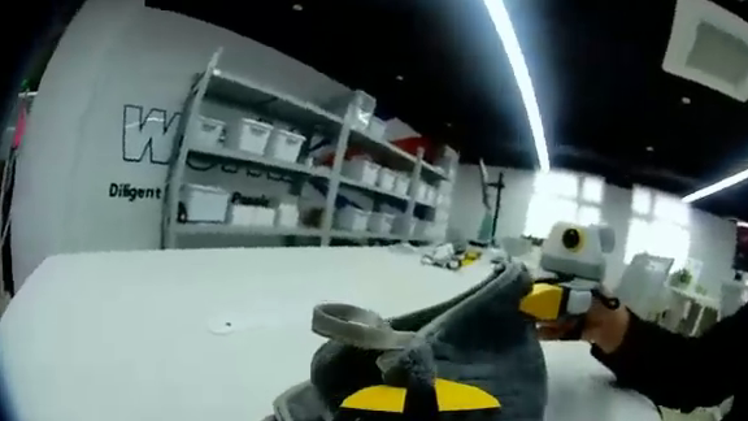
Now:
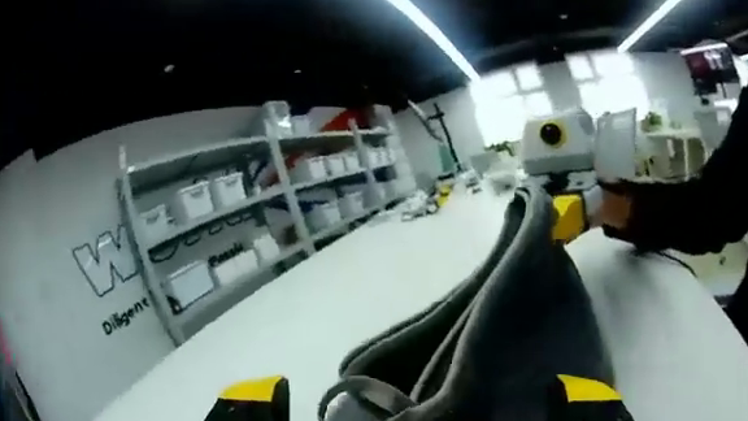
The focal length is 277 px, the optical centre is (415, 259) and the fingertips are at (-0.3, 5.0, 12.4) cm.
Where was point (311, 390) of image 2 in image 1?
[267, 372]
